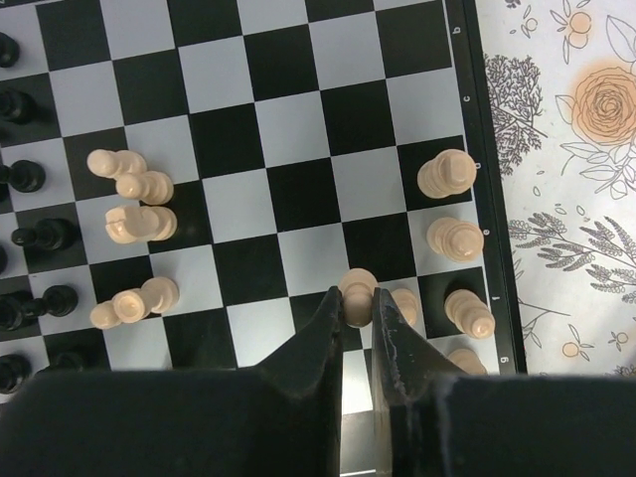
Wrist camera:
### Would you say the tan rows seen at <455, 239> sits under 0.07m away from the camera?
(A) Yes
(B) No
(B)

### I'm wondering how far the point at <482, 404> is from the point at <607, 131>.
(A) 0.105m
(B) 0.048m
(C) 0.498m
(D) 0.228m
(D)

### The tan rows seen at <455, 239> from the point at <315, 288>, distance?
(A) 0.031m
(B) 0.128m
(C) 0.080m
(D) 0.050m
(C)

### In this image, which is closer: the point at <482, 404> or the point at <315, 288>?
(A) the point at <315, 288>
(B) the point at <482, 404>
(B)

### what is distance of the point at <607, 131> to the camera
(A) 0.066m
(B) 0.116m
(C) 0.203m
(C)

